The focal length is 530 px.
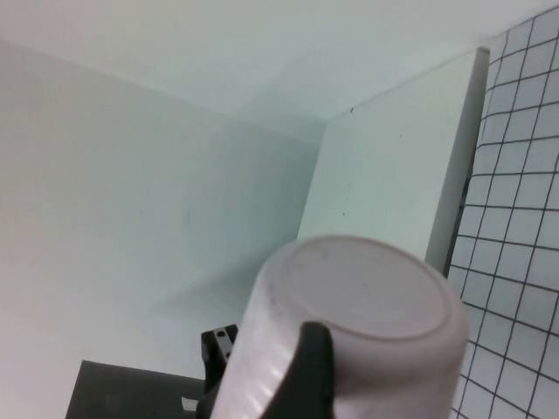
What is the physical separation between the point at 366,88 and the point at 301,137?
45.3 cm

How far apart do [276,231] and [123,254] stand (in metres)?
0.424

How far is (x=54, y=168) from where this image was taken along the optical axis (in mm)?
1312

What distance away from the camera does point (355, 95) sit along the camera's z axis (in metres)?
1.074

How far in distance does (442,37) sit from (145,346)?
1075 mm

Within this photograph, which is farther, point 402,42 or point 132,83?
point 132,83

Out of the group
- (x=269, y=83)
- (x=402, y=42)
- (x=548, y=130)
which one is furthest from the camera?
(x=269, y=83)

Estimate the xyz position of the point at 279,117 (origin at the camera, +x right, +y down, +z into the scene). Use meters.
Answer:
(0.019, -0.252, 1.345)

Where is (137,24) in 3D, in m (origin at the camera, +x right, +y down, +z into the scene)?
(-0.253, -0.360, 0.998)

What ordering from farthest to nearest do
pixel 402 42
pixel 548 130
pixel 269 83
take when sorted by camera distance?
pixel 269 83 → pixel 402 42 → pixel 548 130

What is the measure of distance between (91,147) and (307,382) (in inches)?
52.95

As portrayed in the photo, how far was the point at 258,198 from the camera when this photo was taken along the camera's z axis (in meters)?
1.488

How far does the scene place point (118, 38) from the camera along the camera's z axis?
1.083m

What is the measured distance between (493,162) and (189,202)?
93.2 cm

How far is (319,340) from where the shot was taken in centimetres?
10.3

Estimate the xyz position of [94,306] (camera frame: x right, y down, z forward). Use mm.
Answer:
(-459, 235, 1372)

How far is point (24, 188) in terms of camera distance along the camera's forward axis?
129.5cm

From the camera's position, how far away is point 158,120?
1381 mm

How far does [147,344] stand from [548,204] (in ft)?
3.752

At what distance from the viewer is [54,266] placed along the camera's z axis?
52.47 inches

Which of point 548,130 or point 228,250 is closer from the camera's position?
point 548,130

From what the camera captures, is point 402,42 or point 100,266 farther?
point 100,266

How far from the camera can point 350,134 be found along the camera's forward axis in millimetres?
1138
